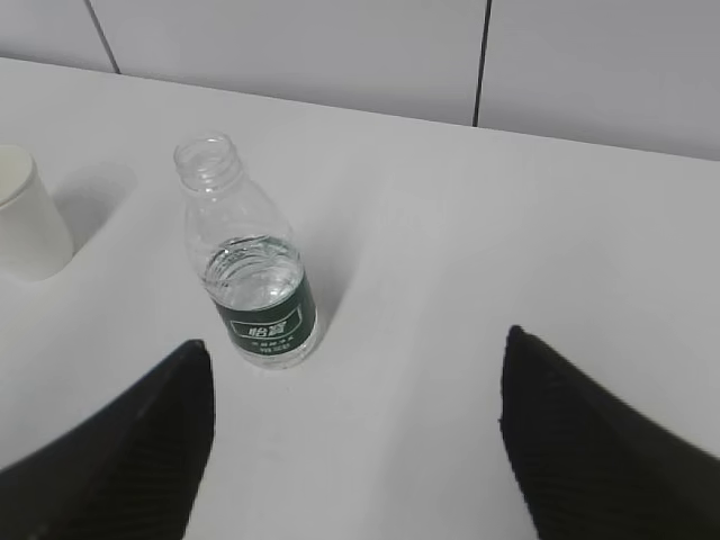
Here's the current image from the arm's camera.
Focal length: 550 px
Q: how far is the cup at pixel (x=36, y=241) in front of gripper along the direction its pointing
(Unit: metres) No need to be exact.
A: Roughly 0.29 m ahead of the tips.
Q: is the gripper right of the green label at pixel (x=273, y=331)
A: Yes
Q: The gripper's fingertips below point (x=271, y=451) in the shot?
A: No.
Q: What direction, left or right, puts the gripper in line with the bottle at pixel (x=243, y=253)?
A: Left, that's it.
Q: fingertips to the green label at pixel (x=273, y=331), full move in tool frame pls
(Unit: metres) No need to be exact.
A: Shift 0.05 m left, 0.11 m down and 0.18 m forward.
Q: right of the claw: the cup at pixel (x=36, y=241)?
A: No
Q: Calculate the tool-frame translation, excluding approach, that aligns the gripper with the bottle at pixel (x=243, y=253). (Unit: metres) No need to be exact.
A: To center the bottle at pixel (x=243, y=253) on the tool axis, the gripper moves 0.06 m left and 0.05 m down.
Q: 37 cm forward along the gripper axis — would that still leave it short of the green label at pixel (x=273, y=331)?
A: No
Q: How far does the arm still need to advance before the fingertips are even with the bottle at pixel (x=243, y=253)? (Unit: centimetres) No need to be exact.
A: 17 cm forward.
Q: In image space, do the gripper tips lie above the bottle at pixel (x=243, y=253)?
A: No.
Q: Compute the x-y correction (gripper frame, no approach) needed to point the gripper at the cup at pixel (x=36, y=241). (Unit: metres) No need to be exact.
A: To line the gripper up with the cup at pixel (x=36, y=241) in its own frame, it should move 0.24 m left and 0.09 m down.
